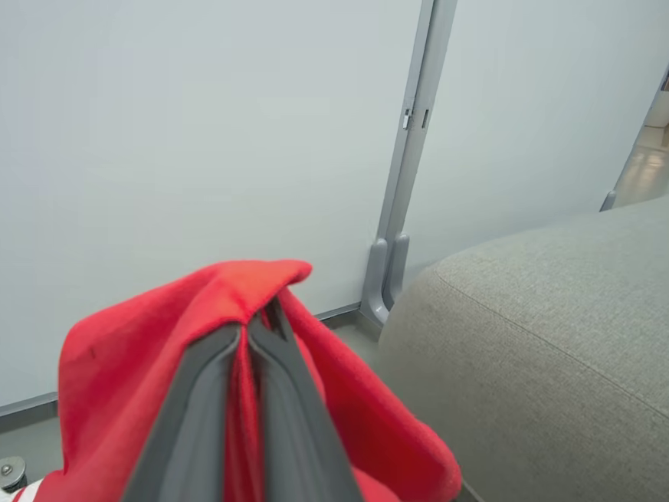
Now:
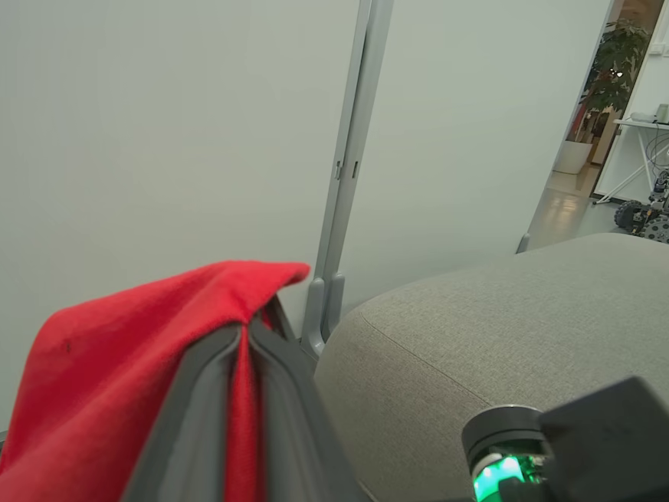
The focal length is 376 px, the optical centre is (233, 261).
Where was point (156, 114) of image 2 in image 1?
[214, 62]
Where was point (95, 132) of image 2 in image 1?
[152, 85]
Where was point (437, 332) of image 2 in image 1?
[527, 291]
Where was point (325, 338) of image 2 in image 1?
[388, 302]
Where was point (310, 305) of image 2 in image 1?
[371, 267]
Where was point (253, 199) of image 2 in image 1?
[314, 154]
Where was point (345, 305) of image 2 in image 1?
[412, 267]
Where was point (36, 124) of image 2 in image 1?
[94, 78]
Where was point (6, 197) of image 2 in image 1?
[67, 156]
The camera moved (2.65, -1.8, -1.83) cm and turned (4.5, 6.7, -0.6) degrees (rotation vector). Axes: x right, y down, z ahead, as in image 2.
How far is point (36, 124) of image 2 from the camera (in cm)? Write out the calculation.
Same point in image 1: (94, 78)
Lens distortion: small
Corrected for the turn = (94, 78) rotated by (-4.5, -6.7, 0.6) degrees = (49, 103)
Shift in y = 103 - 124 = -21 px
Pixels from centre = 103 - 261 = -158 px
Depth = (focal length · move down - pixels from centre · move ahead) / shift = (376 · (-1.8) - (-158) · (-1.83)) / (-21) = (-676.8 - 289.14) / (-21) = -965.94 / (-21) = 46.0 cm
